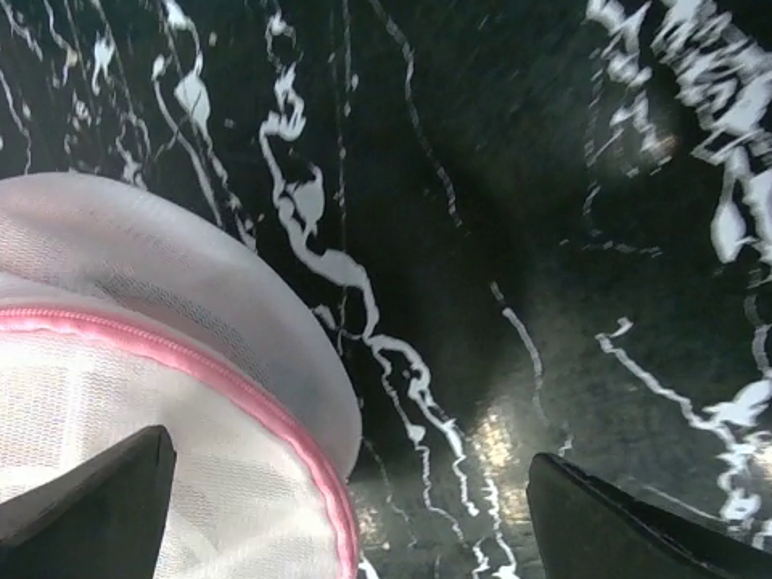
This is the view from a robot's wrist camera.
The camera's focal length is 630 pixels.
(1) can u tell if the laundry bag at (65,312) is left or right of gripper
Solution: Left.
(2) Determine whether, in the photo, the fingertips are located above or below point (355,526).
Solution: Above.
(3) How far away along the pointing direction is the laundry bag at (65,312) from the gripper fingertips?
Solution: About 0.02 meters.
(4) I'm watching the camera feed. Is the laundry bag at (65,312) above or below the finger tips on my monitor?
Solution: Above.
